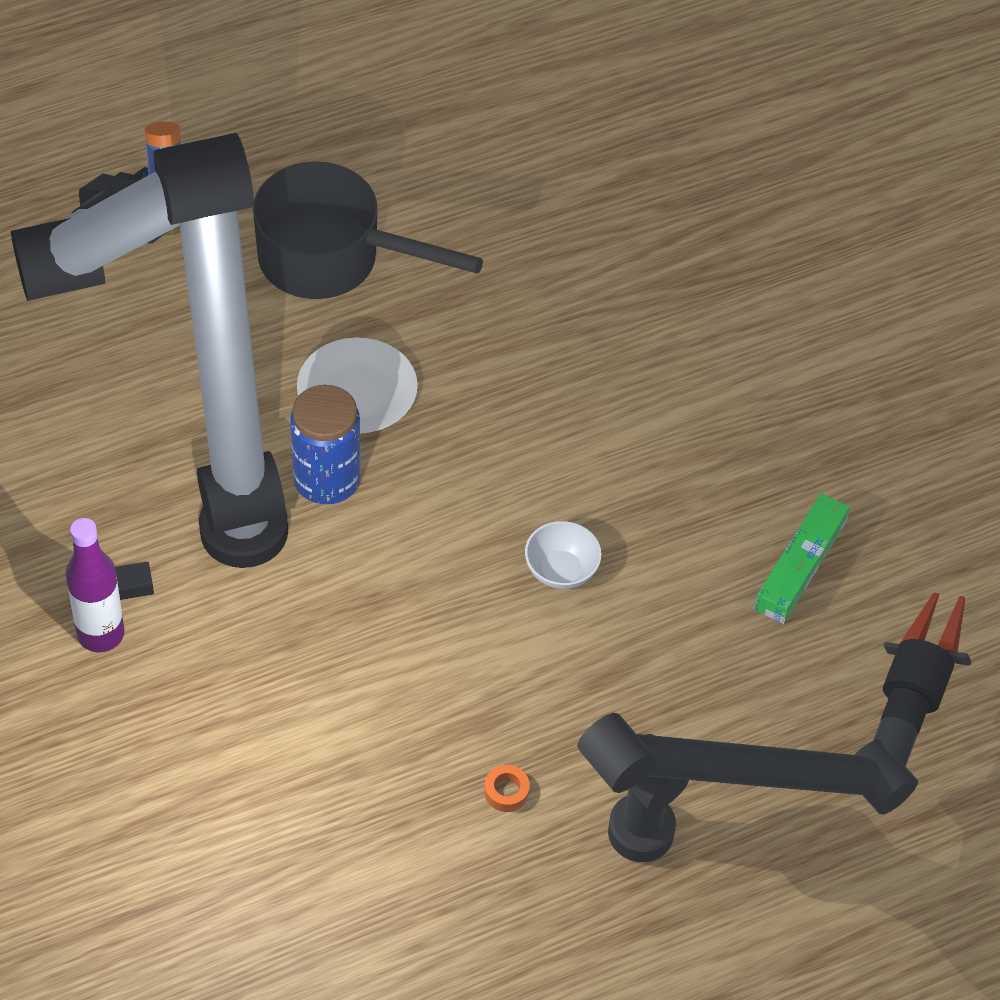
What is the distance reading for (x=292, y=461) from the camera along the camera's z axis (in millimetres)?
3381

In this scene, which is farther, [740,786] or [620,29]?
[620,29]

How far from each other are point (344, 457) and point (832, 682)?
2.224 feet

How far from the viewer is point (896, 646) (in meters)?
3.19

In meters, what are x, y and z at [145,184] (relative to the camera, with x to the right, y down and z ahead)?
(-0.399, -0.355, 2.942)

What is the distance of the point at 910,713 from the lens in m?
3.11

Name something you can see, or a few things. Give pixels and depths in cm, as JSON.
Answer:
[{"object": "bowl", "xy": [562, 554], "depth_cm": 336.4}, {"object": "bottle", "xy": [93, 591], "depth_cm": 314.6}]

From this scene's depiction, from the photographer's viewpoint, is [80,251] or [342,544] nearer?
[80,251]

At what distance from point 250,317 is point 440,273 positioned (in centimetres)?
27.3

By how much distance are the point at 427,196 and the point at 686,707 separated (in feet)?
2.94

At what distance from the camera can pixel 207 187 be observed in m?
2.88

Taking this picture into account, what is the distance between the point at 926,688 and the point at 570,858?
471 millimetres

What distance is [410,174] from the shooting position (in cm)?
373.2

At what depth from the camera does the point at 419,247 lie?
3514 mm

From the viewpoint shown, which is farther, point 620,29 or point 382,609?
point 620,29

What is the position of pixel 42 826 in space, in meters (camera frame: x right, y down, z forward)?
(-0.546, 0.390, 3.119)

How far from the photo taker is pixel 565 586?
3.30 metres

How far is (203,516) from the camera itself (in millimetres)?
3340
